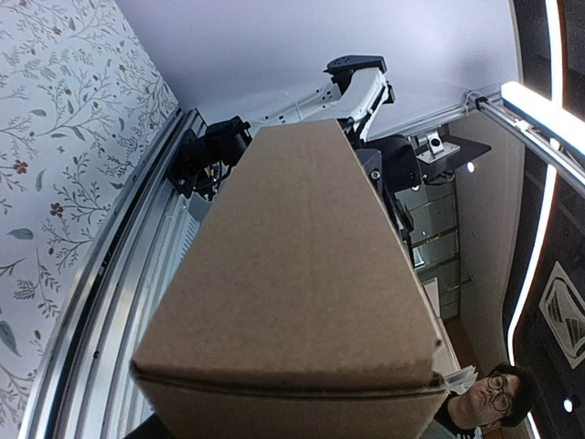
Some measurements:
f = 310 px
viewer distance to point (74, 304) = 25.7 cm
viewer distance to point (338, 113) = 41.0 cm
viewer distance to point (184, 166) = 57.0 cm
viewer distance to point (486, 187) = 329.6 cm
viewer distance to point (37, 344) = 19.8 cm
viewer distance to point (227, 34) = 63.7 cm
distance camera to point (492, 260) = 366.2 cm
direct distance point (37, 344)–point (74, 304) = 6.4 cm
